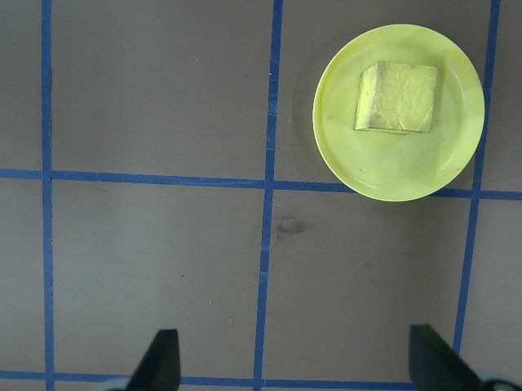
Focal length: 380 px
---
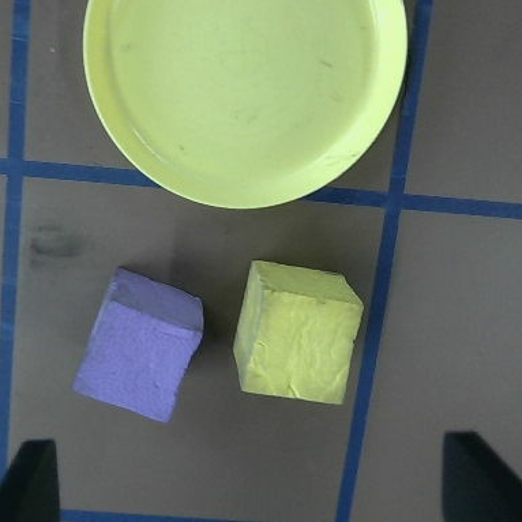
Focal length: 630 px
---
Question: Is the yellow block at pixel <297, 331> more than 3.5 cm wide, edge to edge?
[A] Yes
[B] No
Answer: [A] Yes

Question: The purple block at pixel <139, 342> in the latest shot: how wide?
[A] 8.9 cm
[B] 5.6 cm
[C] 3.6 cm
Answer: [B] 5.6 cm

